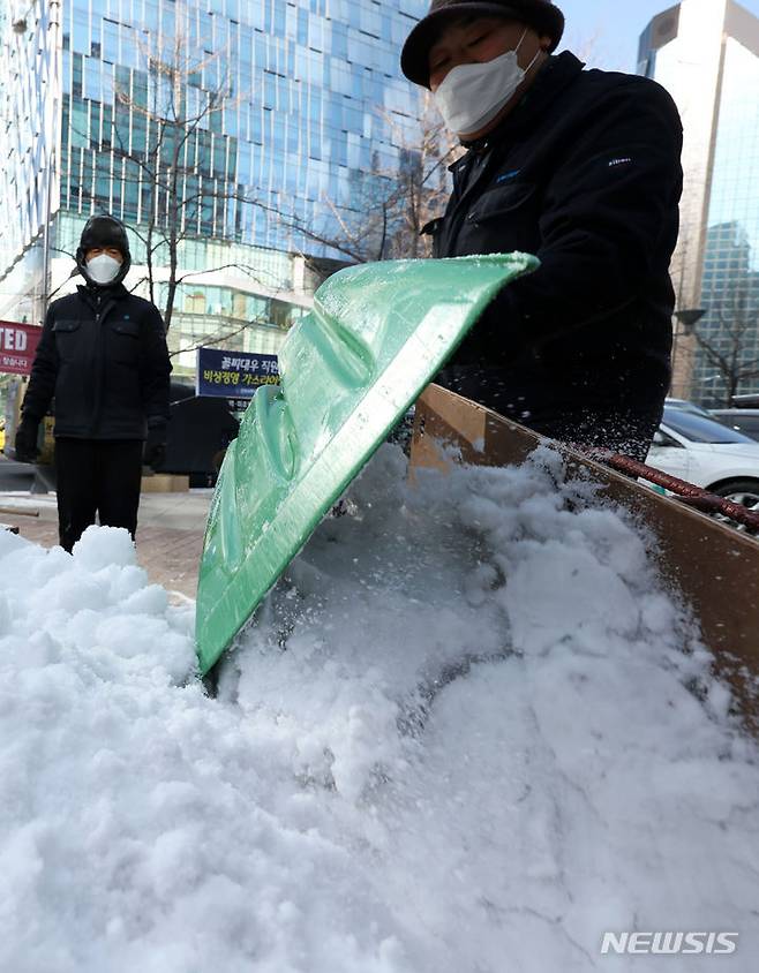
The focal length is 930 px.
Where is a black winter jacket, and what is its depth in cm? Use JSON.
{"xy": [581, 243], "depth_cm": 150.0}
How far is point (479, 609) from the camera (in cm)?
142.9
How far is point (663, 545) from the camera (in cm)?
135.1
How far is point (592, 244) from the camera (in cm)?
149.8
